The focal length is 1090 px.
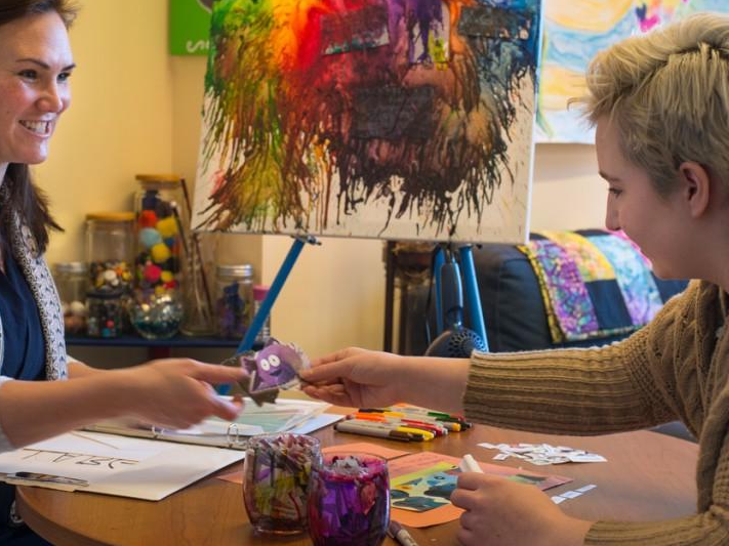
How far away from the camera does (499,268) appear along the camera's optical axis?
3.32 m

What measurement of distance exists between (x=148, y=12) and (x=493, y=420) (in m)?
2.24

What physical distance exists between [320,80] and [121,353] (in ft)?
4.35

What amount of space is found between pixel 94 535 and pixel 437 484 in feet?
1.49

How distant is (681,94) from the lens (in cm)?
120

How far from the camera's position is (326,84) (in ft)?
7.91

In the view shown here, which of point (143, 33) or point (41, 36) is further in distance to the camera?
point (143, 33)

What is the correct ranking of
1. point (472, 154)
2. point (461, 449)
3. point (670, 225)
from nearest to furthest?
point (670, 225) < point (461, 449) < point (472, 154)

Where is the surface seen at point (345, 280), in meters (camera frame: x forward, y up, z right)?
(3.49, -0.02, -0.06)

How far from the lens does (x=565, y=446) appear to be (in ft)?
5.51

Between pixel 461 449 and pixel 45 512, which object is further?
pixel 461 449

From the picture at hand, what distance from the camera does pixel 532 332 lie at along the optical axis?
330cm

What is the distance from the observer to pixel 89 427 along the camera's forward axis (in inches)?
66.4

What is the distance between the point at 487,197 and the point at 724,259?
1054mm

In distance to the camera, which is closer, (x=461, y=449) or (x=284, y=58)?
(x=461, y=449)

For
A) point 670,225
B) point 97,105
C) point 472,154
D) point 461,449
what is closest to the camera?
point 670,225

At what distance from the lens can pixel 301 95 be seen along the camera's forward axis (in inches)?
95.5

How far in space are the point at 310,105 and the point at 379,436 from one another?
38.2 inches

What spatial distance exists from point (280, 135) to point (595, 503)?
1.29 meters

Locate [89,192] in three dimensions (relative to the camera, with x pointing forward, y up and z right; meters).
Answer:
(3.26, 0.24, -0.82)

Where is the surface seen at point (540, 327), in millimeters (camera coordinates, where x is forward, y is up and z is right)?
(3306, -163, 531)

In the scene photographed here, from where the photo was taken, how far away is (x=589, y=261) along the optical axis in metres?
3.50

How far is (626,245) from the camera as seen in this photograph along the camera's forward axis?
3689mm
